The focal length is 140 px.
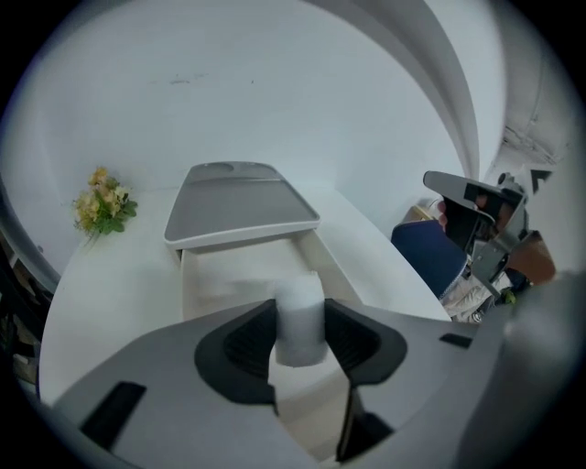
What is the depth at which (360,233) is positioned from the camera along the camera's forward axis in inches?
13.39

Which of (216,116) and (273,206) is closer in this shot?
(273,206)

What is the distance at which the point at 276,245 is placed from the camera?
23.7 centimetres

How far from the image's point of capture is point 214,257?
18.8 centimetres

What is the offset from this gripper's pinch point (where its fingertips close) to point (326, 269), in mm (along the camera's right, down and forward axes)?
(37, -5, 73)

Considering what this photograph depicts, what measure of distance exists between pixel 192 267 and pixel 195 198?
3.90 inches

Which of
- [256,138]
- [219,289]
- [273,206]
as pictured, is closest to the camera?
[219,289]

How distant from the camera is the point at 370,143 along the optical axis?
17.07 inches

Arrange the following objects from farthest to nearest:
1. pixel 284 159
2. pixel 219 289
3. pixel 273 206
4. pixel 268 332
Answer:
pixel 284 159, pixel 273 206, pixel 219 289, pixel 268 332

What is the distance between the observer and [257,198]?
20.4 centimetres

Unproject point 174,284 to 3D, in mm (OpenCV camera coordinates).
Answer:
(-161, 68, 147)

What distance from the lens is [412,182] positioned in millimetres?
691

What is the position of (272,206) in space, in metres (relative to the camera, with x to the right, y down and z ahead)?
(-0.031, -0.041, 0.196)

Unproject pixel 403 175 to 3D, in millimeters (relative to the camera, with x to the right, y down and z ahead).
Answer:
(610, -330, 618)

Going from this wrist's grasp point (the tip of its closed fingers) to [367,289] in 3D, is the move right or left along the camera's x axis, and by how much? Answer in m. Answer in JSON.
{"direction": "right", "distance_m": 0.121}

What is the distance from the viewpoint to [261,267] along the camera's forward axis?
19.9 centimetres

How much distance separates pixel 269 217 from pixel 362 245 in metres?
0.235

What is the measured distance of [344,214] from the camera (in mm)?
390

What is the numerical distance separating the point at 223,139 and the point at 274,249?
0.318 metres

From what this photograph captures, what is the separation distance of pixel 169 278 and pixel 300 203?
8.96 inches

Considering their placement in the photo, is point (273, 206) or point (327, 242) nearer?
point (273, 206)

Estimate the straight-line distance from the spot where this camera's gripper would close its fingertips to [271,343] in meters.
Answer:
0.043

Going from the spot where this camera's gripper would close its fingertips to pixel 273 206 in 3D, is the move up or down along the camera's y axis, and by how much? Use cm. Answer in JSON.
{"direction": "up", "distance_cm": 9.4}

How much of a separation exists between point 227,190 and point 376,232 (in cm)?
38.9

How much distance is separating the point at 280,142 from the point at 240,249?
0.324 m

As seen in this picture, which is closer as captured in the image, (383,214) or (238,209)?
(238,209)

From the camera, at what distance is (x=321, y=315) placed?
91 millimetres
